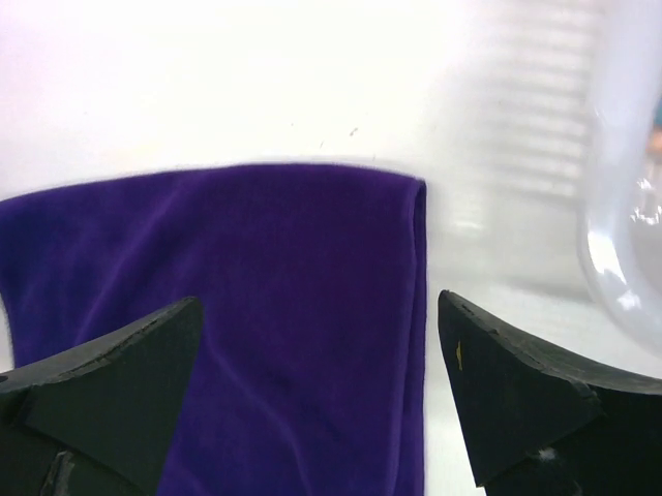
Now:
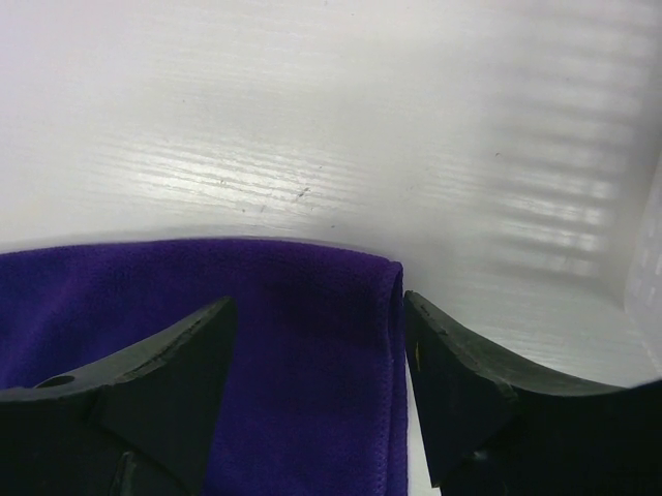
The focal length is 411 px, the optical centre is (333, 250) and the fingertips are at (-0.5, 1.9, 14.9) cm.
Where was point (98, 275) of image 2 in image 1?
[192, 194]
